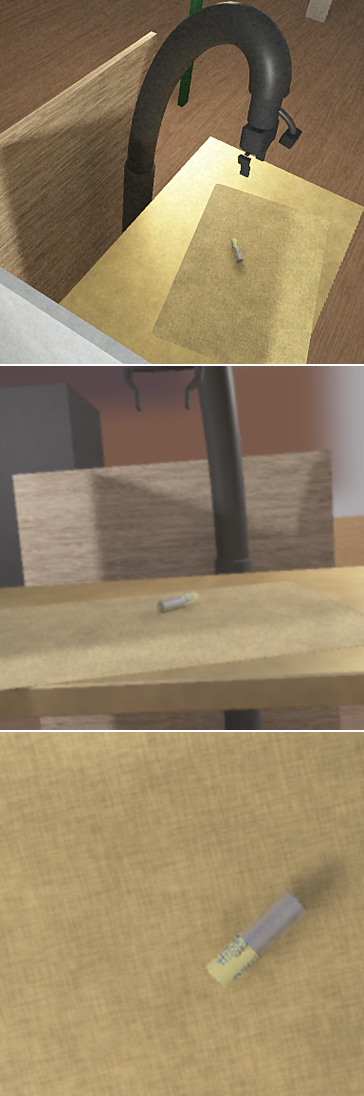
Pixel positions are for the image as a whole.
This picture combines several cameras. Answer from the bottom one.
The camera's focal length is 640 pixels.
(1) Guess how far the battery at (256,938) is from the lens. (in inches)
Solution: 14.2 in
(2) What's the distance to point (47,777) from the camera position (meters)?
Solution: 0.385 m
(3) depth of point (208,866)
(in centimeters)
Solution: 37.9 cm
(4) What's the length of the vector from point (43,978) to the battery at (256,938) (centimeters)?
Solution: 12.9 cm
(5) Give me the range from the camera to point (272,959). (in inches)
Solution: 14.9 in
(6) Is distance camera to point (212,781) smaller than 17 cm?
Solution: no
